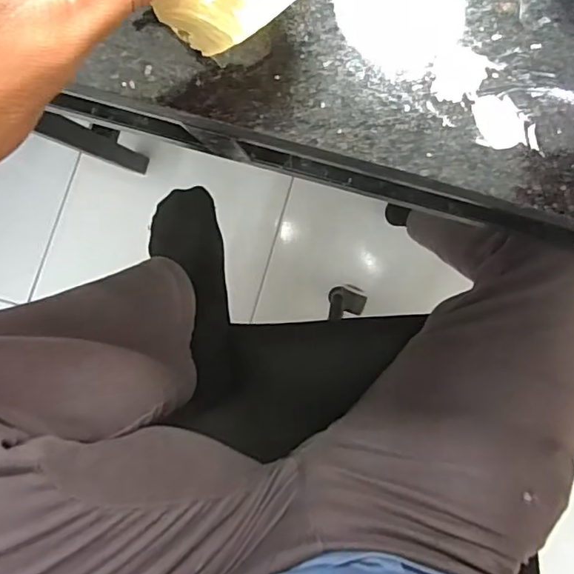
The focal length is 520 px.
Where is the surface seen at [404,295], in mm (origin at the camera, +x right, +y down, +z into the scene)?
(230, 6, 993)

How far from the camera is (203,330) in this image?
59.5cm

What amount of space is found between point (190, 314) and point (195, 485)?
0.144 m

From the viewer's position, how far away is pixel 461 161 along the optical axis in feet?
0.720

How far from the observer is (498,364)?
1.524 ft

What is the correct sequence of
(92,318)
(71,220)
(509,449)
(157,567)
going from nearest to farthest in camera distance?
1. (157,567)
2. (92,318)
3. (509,449)
4. (71,220)

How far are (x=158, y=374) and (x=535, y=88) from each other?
0.337 meters

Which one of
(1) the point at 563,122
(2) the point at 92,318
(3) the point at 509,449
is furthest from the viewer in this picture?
(3) the point at 509,449

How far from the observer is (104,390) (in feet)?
1.145

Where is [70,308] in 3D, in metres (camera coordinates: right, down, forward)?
(-0.142, 0.008, 0.385)

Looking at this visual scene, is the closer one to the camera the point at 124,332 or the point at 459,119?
the point at 459,119

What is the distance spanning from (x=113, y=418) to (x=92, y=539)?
0.070 m

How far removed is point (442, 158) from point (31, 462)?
0.225 m

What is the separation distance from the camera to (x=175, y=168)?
3.276 ft

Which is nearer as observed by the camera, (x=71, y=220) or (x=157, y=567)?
(x=157, y=567)

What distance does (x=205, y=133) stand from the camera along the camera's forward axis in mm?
229

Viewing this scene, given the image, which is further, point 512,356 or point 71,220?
point 71,220

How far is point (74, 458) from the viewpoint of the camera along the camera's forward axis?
0.303 metres

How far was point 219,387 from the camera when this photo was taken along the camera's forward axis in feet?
1.953

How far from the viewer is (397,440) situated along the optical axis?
0.497m

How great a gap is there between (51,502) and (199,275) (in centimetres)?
34.2

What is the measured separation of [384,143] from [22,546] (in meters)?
0.231

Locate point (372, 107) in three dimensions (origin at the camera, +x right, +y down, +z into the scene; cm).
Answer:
(4.0, -8.2, 22.2)
